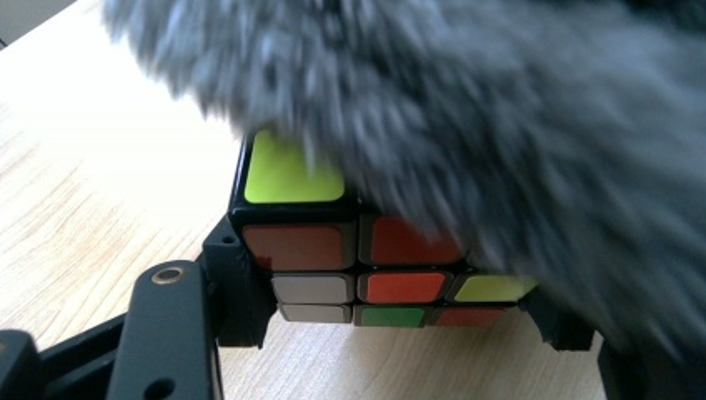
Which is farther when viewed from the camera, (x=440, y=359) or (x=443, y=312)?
(x=440, y=359)

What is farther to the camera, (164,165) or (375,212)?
(164,165)

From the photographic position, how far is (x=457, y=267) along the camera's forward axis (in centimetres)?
7.4

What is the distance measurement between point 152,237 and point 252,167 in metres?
0.150

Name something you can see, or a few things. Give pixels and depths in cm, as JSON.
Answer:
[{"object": "square puzzle cube", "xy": [367, 267], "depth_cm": 7.3}]

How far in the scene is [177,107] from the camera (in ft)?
0.794

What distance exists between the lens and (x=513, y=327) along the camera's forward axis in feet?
0.415

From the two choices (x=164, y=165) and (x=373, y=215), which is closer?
(x=373, y=215)

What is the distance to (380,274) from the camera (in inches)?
2.90

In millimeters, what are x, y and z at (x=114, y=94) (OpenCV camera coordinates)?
(-179, -80, 269)

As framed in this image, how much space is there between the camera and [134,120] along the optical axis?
245 mm

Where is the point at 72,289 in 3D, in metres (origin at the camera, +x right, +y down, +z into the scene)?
(-0.139, 0.044, 0.177)

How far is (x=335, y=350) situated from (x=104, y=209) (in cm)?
15.9

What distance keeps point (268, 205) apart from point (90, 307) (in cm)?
16.2

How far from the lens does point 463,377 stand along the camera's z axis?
0.398ft

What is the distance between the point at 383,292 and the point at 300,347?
0.073 m

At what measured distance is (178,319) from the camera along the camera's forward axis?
58mm

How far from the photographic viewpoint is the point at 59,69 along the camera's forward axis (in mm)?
311
